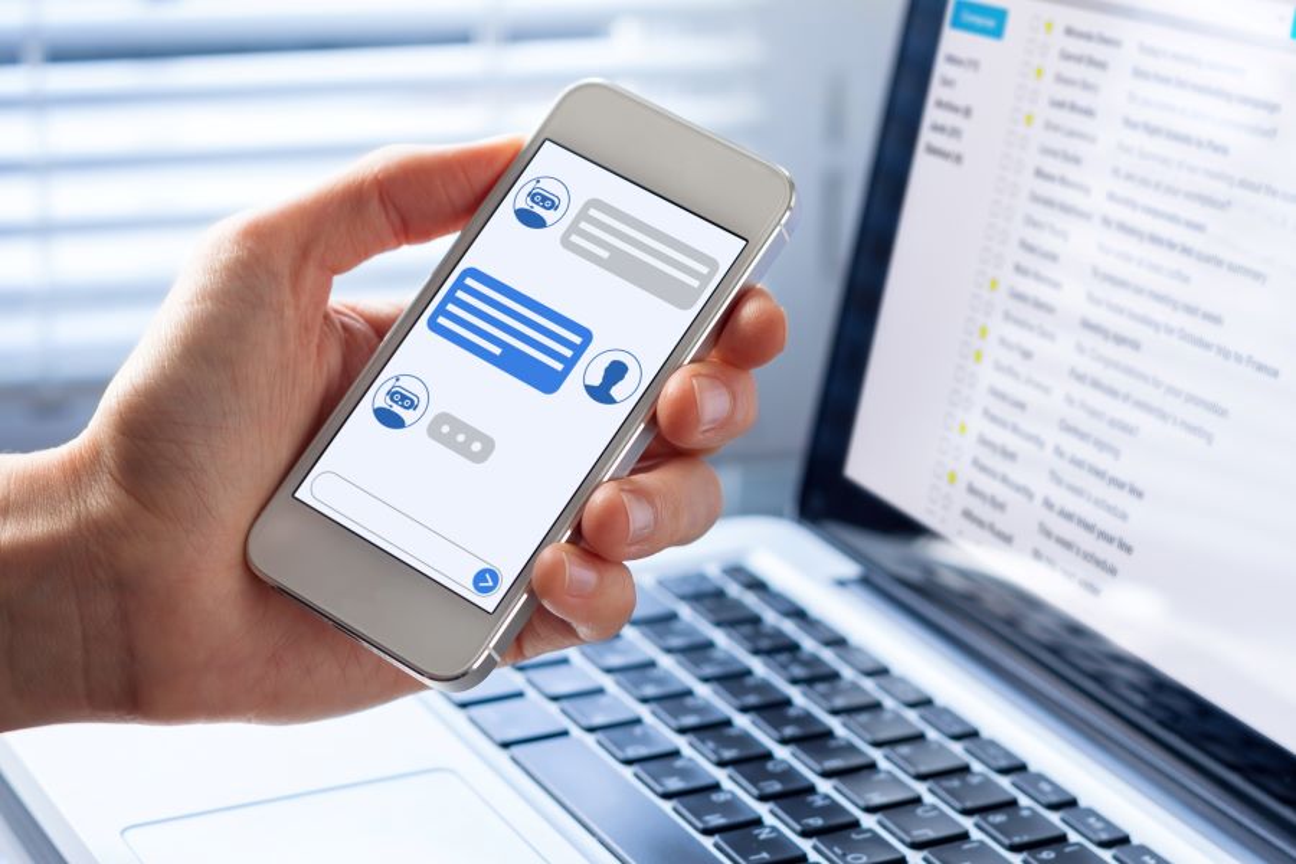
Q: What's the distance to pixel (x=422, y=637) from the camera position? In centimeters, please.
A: ~47.1 cm
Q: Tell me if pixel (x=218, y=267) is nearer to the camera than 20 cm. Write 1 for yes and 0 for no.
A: 0
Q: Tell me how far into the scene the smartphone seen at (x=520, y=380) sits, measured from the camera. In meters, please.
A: ~0.491 m
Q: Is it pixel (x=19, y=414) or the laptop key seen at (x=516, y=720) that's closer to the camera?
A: The laptop key seen at (x=516, y=720)
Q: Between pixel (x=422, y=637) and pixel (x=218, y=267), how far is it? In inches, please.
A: ~3.3 in
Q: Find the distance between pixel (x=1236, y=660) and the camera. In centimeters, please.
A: ~48.2 cm
